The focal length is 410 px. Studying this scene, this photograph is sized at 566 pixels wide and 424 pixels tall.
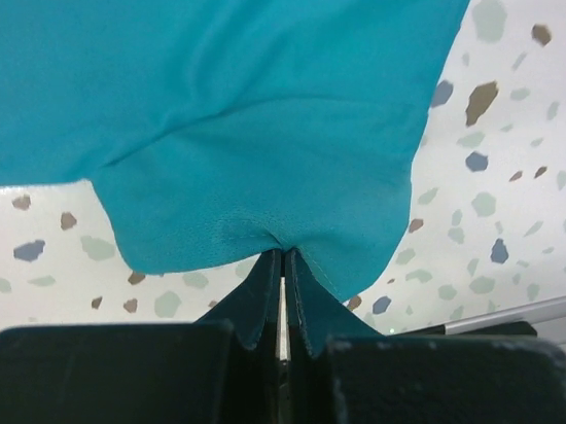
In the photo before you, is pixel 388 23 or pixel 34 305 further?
pixel 34 305

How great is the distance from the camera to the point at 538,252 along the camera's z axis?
0.282 metres

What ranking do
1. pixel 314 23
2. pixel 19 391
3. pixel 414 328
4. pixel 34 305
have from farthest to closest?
pixel 414 328 → pixel 34 305 → pixel 314 23 → pixel 19 391

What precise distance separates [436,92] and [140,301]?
21.6cm

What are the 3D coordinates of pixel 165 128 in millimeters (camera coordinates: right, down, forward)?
(-60, -43, 207)

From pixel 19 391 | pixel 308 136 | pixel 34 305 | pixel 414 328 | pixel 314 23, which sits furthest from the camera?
pixel 414 328

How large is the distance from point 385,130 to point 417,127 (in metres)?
0.020

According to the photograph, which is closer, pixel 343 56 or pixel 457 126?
pixel 343 56

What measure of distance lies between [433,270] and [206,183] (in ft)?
0.546

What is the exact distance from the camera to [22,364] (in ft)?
0.105

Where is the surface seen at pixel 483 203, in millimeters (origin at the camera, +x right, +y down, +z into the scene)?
(129, -6, 258)

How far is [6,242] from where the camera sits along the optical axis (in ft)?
0.746

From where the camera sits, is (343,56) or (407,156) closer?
(343,56)

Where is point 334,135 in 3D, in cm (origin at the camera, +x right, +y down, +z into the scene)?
(2.8, -4.1, 21.8)

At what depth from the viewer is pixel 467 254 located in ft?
0.899

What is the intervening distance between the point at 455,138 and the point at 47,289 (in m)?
0.259

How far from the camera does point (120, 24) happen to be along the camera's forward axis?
0.188m

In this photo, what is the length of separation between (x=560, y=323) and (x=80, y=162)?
35.8 centimetres

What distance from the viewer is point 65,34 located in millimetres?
187

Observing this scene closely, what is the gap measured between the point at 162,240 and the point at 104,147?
0.184 ft

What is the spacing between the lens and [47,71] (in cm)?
19.2

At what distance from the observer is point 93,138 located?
205 mm

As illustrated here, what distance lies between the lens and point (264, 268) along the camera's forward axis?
0.119 meters
